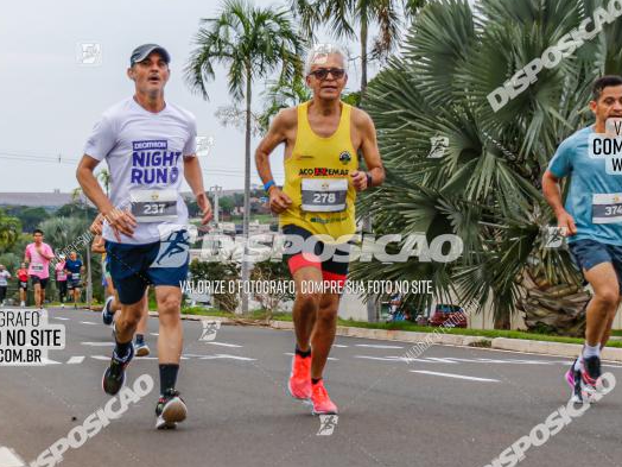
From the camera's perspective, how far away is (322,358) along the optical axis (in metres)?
7.45

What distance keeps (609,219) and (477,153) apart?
8.78m

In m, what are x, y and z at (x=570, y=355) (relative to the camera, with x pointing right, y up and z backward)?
(3.40, -1.60, -14.76)

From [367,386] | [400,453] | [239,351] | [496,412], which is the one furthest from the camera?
[239,351]

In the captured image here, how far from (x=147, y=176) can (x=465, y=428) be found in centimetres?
258

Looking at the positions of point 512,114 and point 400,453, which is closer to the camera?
point 400,453

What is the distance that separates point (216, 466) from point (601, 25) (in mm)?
12292

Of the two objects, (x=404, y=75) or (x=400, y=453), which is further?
(x=404, y=75)

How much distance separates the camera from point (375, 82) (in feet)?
61.2

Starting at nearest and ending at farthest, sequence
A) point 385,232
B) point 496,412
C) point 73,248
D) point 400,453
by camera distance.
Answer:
point 400,453 → point 496,412 → point 385,232 → point 73,248

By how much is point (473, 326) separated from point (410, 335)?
16.9ft

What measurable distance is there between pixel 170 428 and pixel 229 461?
4.47ft

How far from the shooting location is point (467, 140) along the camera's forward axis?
16.5m

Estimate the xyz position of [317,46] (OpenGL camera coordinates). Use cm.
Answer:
(4, 121, -739)

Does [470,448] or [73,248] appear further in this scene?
[73,248]

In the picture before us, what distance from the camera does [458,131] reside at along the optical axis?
16.7m

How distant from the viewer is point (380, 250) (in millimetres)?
17648

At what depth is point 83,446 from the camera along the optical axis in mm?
6270

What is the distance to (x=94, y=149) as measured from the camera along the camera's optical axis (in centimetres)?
731

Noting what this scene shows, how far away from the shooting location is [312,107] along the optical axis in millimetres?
7456

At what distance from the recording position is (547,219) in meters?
15.9

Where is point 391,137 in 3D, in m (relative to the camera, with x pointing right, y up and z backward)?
(1.26, 1.50, -17.78)

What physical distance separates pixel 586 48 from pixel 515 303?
4268 mm
